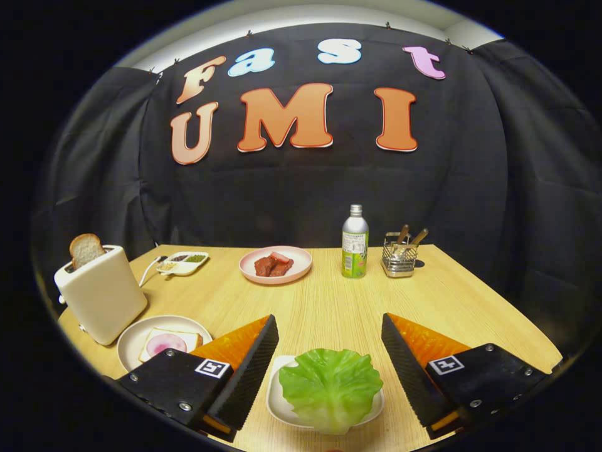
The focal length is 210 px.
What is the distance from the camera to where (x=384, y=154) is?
637 millimetres

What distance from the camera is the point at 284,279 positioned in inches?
18.08

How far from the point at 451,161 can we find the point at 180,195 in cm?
119.2

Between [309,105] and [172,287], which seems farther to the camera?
[309,105]

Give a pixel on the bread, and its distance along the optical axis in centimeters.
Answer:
[193, 339], 24.5 centimeters

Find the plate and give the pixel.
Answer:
(133, 341)

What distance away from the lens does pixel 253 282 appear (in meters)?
0.484

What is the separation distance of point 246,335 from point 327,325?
0.810 ft

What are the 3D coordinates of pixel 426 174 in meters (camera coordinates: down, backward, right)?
(-0.220, -0.621, 0.445)

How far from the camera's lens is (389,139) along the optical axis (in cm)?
61.7

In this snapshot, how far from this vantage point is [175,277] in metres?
0.501

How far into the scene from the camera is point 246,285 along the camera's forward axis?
18.65 inches

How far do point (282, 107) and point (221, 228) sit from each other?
62.3 centimetres

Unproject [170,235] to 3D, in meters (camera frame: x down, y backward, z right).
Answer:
(0.052, -0.990, -0.743)

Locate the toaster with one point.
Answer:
(101, 294)

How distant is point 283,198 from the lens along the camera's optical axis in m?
0.757

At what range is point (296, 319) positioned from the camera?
334 mm

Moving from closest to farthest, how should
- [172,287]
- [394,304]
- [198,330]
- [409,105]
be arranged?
[198,330] → [394,304] → [172,287] → [409,105]

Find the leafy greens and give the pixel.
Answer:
(331,388)

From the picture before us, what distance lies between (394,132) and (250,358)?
0.780 m
